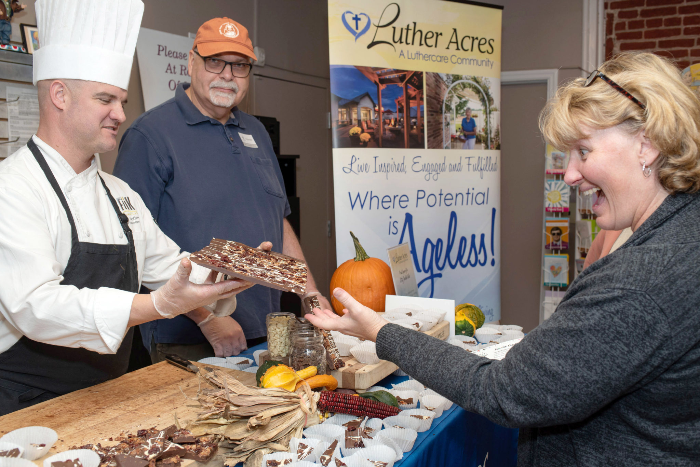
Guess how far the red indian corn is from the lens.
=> 1.58 m
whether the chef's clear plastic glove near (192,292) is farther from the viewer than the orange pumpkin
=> nope
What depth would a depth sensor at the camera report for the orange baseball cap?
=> 2.33 m
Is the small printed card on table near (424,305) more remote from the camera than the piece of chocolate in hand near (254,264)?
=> yep
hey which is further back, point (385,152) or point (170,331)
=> point (385,152)
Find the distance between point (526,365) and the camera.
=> 1.31 m
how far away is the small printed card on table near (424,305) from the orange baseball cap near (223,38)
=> 1.04 m
